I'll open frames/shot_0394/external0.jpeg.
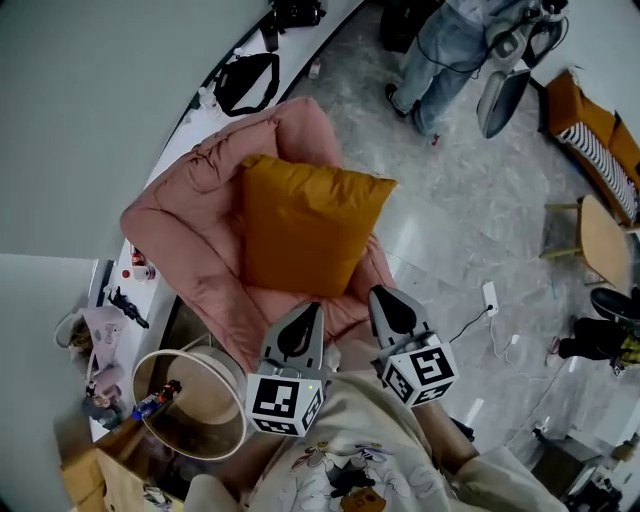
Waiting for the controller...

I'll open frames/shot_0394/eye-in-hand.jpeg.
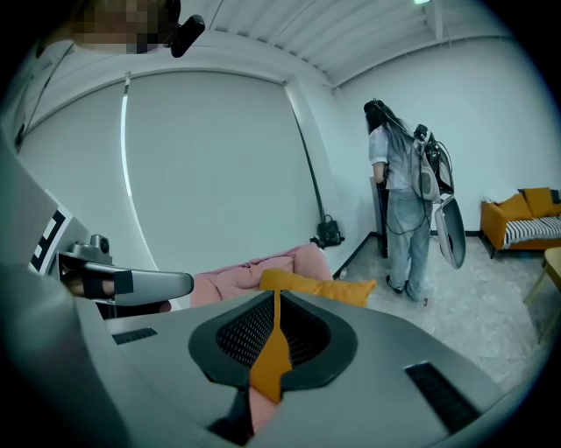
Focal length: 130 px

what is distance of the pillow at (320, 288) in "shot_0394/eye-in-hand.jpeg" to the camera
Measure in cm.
34.4 cm
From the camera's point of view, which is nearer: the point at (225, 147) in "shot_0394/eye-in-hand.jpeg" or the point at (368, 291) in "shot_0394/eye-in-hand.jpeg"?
the point at (368, 291) in "shot_0394/eye-in-hand.jpeg"
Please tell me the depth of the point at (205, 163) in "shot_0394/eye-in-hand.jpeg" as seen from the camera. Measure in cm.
81.6 cm
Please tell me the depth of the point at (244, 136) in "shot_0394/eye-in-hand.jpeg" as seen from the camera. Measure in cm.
97.7 cm
